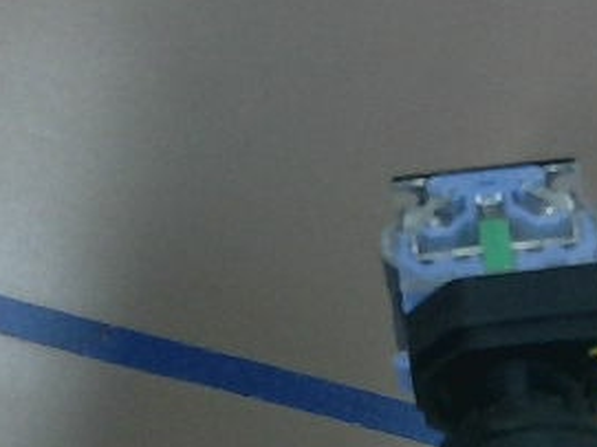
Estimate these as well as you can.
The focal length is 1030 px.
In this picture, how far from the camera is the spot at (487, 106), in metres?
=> 0.266 metres
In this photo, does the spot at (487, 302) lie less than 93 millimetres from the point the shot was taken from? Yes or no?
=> no
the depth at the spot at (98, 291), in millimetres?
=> 274 millimetres
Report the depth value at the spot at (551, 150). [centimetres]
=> 26.4 centimetres
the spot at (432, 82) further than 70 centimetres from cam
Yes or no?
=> no
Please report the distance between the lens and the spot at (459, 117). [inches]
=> 10.5 inches
